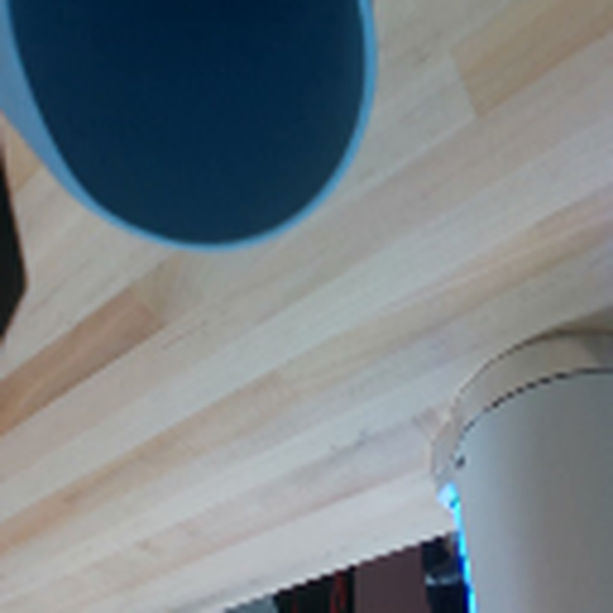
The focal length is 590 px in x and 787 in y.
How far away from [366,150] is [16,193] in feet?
0.556

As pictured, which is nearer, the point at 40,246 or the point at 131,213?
the point at 131,213

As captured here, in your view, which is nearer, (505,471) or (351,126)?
(351,126)

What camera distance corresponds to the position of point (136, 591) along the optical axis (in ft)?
2.353

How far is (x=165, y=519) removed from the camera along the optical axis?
0.569 meters

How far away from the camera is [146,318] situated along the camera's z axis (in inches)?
14.10

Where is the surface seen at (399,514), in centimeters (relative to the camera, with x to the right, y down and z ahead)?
(8.9, 15.2, 57.4)

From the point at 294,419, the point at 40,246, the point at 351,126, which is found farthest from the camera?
the point at 294,419

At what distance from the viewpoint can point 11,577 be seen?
2.199ft

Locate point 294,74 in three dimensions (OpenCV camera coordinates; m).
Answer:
(-0.004, -0.048, 0.164)

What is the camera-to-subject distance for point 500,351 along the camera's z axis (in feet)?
1.280

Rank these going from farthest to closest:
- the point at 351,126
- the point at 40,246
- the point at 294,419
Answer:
the point at 294,419, the point at 40,246, the point at 351,126

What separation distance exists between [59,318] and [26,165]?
0.318 ft

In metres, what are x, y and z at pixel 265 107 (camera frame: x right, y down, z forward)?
(-0.012, -0.042, 0.169)

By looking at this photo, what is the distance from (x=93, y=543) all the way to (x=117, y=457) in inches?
6.62

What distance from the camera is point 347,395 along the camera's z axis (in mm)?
422

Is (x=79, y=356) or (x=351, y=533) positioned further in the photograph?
(x=351, y=533)

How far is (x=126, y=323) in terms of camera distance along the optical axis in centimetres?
36.0

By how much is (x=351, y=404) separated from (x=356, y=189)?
17.1cm

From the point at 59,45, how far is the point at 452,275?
239mm

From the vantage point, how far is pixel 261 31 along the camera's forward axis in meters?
0.179

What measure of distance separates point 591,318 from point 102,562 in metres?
0.524

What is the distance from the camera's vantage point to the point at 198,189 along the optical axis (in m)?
0.162
